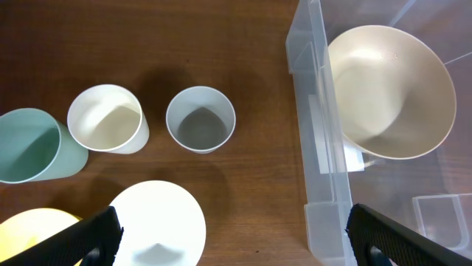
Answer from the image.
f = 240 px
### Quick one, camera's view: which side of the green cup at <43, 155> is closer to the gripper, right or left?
Right

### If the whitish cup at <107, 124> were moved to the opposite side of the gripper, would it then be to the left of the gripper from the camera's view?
No

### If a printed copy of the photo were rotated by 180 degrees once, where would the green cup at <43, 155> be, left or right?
Right

